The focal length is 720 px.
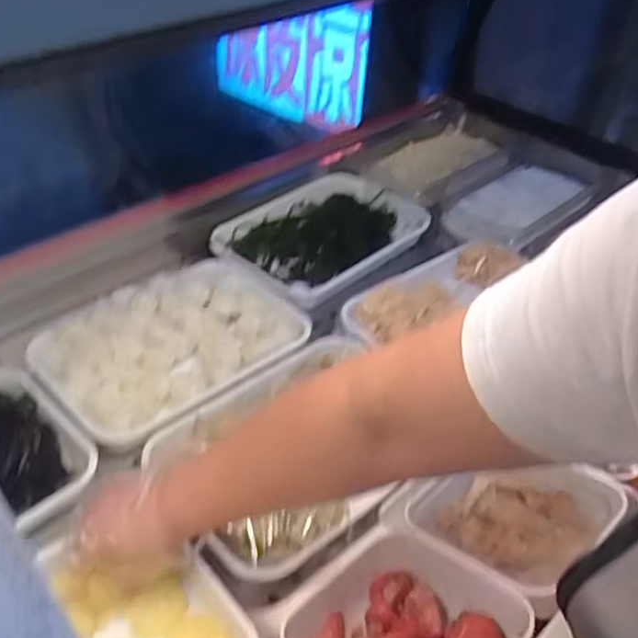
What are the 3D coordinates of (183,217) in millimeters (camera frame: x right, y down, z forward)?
(-186, -140, 981)

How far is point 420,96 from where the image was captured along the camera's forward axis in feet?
4.321

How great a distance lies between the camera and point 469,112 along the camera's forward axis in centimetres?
129.5

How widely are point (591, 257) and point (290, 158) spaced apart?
0.863 meters

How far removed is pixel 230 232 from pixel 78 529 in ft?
1.700

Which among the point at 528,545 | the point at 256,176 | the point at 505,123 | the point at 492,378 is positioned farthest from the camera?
the point at 505,123

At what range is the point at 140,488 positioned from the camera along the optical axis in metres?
0.561

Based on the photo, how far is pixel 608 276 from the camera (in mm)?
284

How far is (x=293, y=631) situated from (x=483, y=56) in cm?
108.5

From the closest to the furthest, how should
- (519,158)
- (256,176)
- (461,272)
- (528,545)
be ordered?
(528,545) → (461,272) → (256,176) → (519,158)

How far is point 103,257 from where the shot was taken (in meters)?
0.922

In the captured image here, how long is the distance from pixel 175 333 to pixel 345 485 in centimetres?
42.1

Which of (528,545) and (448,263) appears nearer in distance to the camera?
(528,545)

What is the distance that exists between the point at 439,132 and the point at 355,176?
0.209m

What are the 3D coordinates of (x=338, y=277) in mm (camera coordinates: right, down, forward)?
(25, -54, 921)

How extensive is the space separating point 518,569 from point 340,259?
20.22 inches

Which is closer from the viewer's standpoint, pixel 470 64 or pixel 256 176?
pixel 256 176

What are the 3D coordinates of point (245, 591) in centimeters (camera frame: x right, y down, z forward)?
(-6.4, 24.0, 62.7)

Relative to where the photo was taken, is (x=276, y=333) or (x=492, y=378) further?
(x=276, y=333)

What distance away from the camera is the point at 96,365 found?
2.548 feet

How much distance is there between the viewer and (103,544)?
21.73 inches

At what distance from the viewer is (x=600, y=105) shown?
1616 mm

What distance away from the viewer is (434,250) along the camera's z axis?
104.9 centimetres
